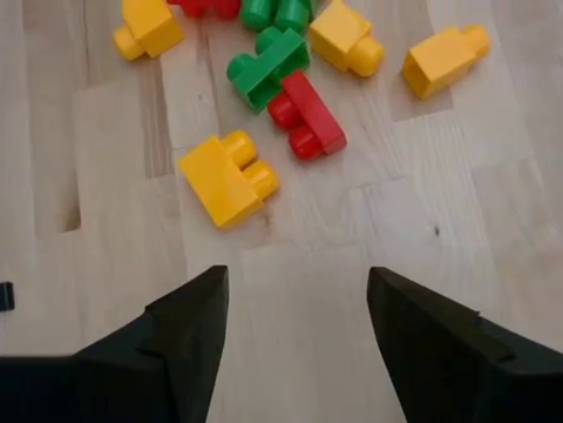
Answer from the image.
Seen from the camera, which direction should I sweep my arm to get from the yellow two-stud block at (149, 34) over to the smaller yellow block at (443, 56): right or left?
right
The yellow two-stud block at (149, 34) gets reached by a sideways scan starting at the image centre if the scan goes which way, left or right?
left
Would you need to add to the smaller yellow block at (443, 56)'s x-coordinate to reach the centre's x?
no
